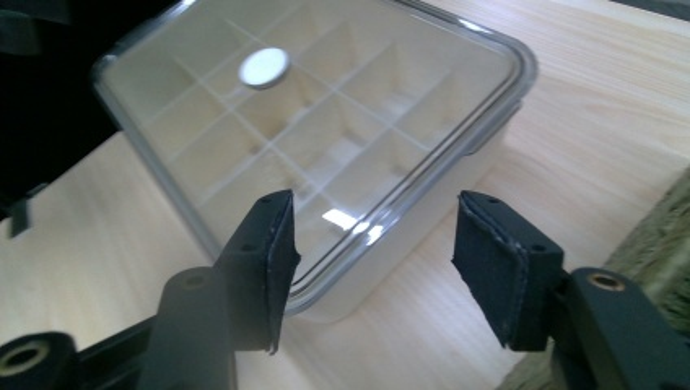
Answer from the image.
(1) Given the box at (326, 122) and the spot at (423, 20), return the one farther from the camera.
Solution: box at (326, 122)
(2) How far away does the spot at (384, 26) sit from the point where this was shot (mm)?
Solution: 272
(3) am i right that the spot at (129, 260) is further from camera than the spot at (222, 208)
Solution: Yes.
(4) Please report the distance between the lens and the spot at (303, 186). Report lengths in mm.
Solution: 233
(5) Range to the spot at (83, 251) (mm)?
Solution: 315
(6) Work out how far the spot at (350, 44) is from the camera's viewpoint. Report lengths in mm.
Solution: 317
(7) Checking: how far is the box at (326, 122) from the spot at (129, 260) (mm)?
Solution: 202
